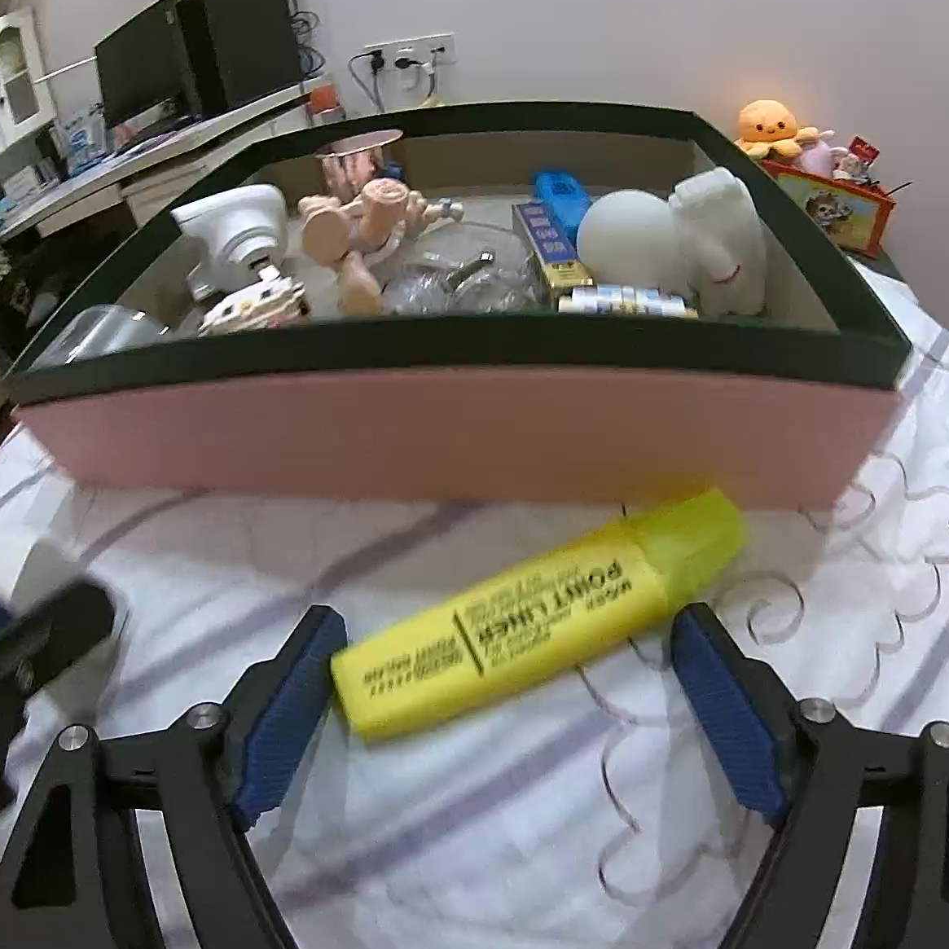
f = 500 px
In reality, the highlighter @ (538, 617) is 2.7 centimeters wide.
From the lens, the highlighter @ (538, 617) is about 10.7 centimeters away.
